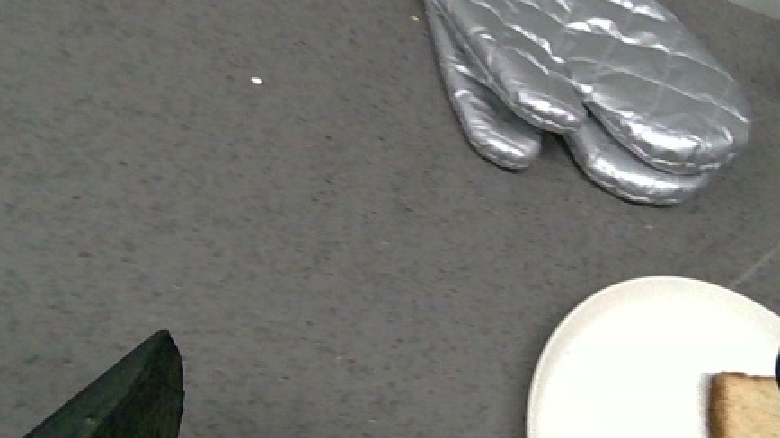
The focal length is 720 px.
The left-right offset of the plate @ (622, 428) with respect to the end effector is 9.3 cm to the right.
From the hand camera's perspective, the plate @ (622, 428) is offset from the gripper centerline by 18.8 cm down.
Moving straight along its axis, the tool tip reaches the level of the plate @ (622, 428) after 16.5 cm.
